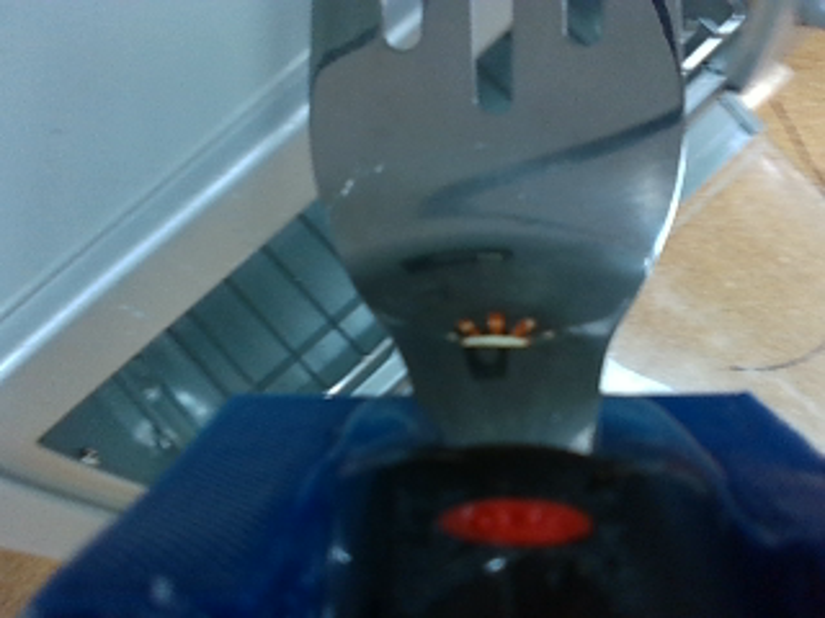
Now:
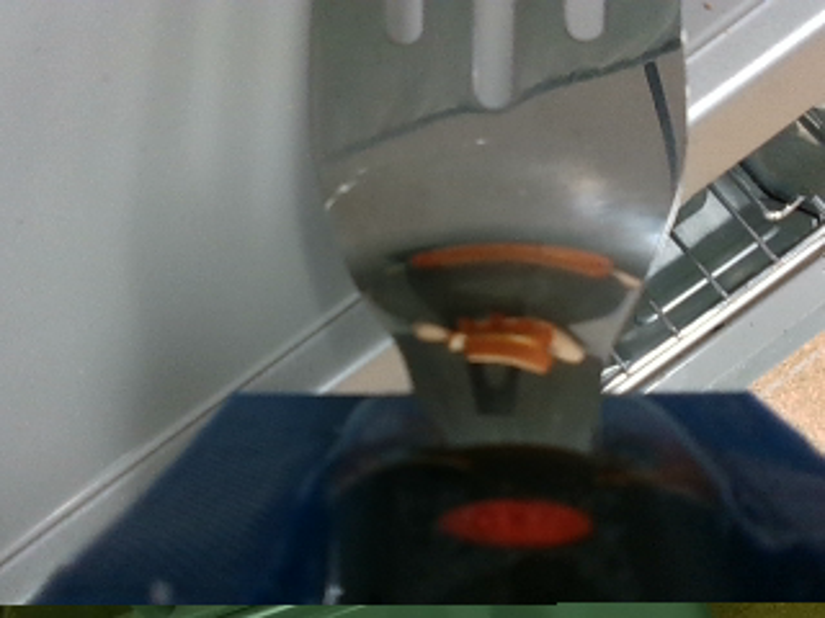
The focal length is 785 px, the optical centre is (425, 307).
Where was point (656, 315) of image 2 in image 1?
hidden
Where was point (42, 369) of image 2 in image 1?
[189, 43]
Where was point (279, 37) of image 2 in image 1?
out of view
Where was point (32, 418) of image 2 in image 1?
[186, 75]
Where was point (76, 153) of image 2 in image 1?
out of view
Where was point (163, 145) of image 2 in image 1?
out of view
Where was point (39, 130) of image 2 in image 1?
out of view
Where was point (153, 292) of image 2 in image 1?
out of view
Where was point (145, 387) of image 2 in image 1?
[267, 46]
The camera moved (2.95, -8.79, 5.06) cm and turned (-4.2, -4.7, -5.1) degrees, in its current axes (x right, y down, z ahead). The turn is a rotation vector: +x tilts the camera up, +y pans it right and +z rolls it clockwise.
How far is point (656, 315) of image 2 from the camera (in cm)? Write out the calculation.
In image 1: hidden, so can't triangulate
Depth by eye ≈ 27.8 cm
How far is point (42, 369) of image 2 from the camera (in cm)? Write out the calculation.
In image 1: (189, 43)
Lens distortion: small
With the camera's turn undone = (189, 43) rotated by (4.2, 4.7, 5.1) degrees = (279, -34)
Parallax in y = -34 − 369 = -403 px
Pixels from centre = -34 − 307 = -341 px
Depth = (focal length × move down − pixels from centre × move ahead) ÷ parallax = (785 × (-8.79) − (-341) × 5.06) ÷ (-403) = (-6900.15 − (-1725.46)) ÷ (-403) = -5174.69 ÷ (-403) = 12.8 cm
